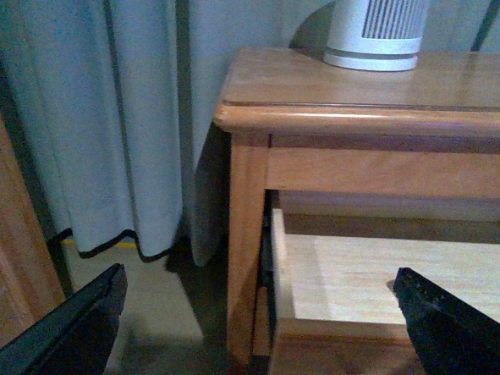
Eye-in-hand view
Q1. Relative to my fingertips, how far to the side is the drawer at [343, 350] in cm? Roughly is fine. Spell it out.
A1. right by six centimetres

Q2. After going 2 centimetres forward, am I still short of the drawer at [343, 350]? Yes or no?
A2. yes

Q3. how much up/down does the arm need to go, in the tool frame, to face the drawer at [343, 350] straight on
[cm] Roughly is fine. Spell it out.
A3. down by ten centimetres

